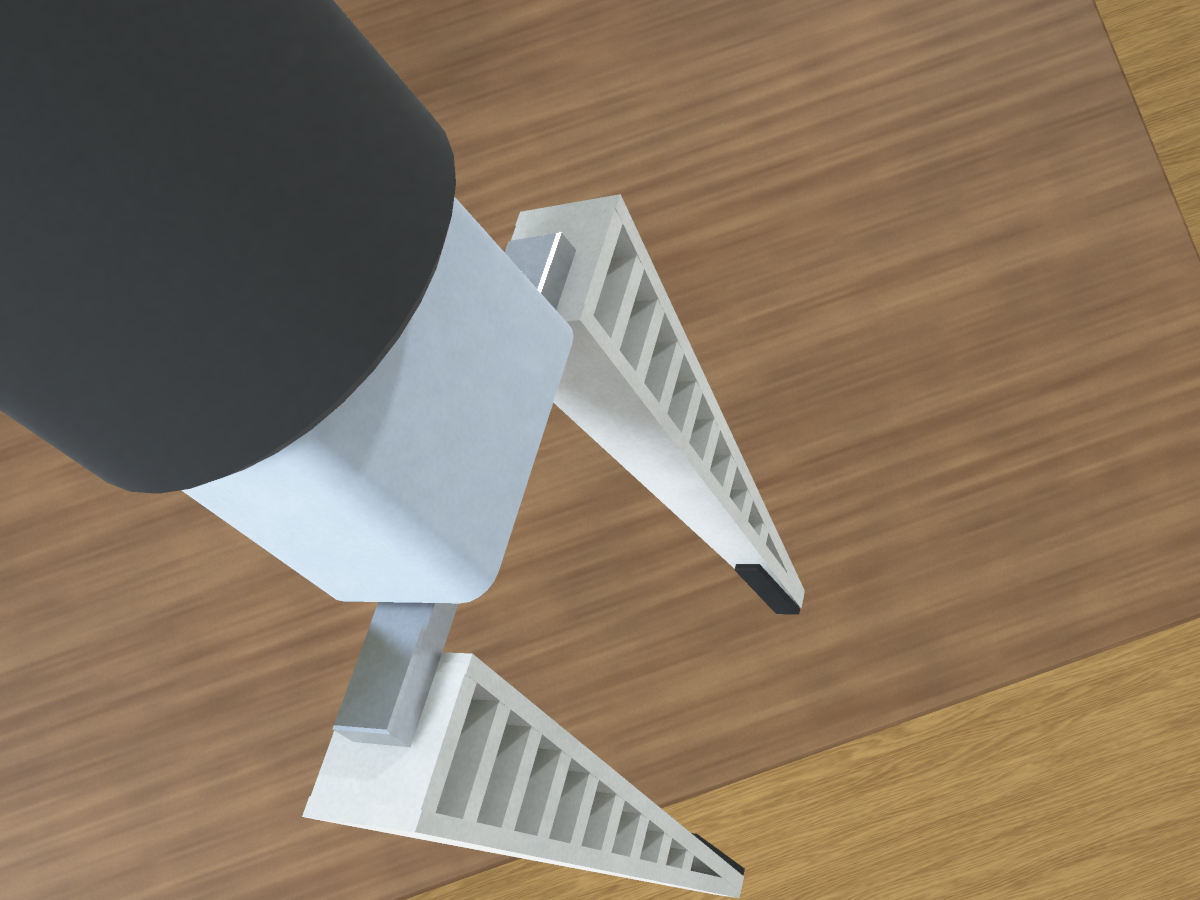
What's the straight distance from the surface at (275, 746) over to the surface at (735, 832)?
86.5 centimeters

What's the straight distance from the surface at (3, 430) over to the surface at (785, 428)?
33.4 centimeters

What's the straight distance from the surface at (267, 544) over to the surface at (1002, 710)?
128.5 centimeters

Between the surface at (275, 746) and the surface at (267, 544), which is at greater depth?
The surface at (275, 746)

In terms of depth, which comes first from the camera: the surface at (1002, 710) or the surface at (785, 428)?
The surface at (785, 428)

Judging by depth only, is the surface at (735, 832) nearer to the viewer than the surface at (113, 137)?
No

